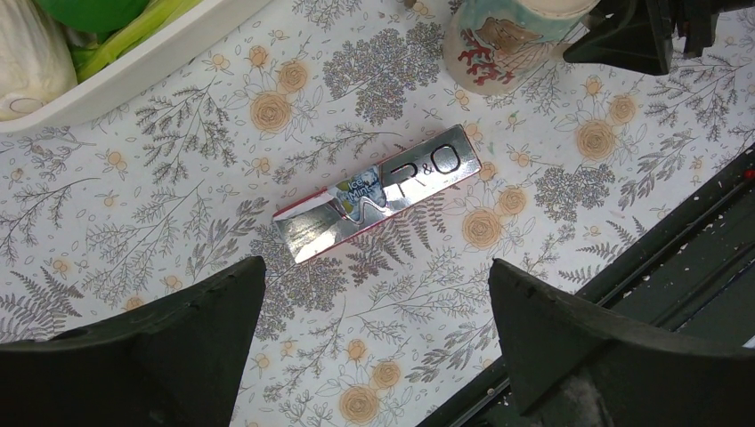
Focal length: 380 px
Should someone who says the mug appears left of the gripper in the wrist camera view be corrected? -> yes
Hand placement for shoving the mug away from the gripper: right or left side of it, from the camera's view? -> left
